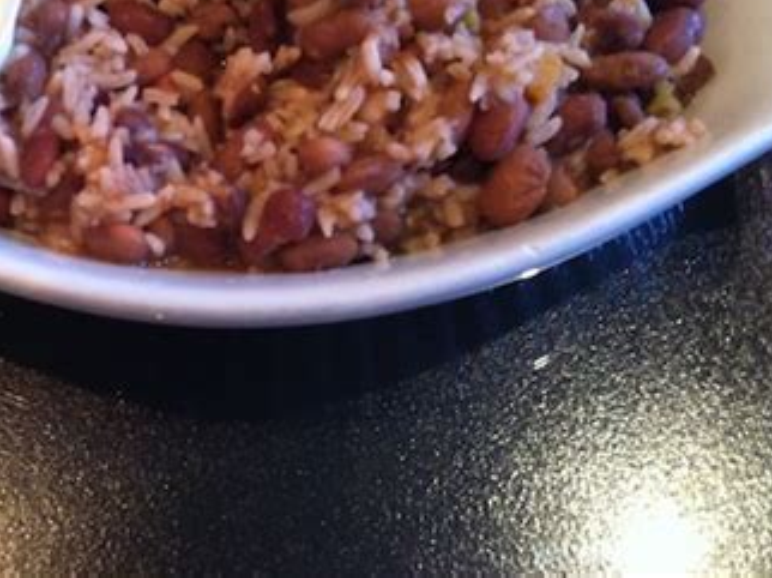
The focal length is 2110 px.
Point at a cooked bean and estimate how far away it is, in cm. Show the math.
Location: (626, 70)
Edge pixels: (581, 75), (667, 68)
Span in the image = √((667 - 581)² + (75 - 68)²) = 86 px
Actual span ≈ 1.7 cm
Depth = focal length × actual span / span in the image = 2110 × 1.7 / 86 = 41.7 cm
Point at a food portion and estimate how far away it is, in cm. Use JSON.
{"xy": [317, 44], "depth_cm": 41.6}
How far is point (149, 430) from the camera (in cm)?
42.1
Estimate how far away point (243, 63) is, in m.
0.42
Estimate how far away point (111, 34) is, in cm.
43.3
